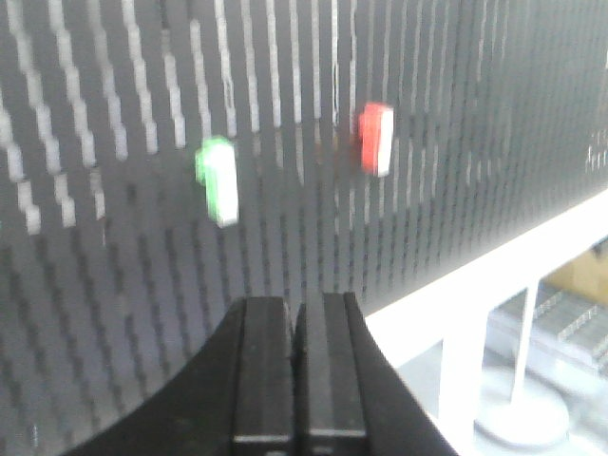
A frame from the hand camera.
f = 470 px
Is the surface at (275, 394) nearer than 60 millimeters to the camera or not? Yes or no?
no
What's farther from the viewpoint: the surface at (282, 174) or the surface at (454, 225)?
the surface at (454, 225)
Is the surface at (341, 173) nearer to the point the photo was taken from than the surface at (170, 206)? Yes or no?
no
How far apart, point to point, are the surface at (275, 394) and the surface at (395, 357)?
about 349 millimeters
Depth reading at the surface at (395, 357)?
about 400 millimeters
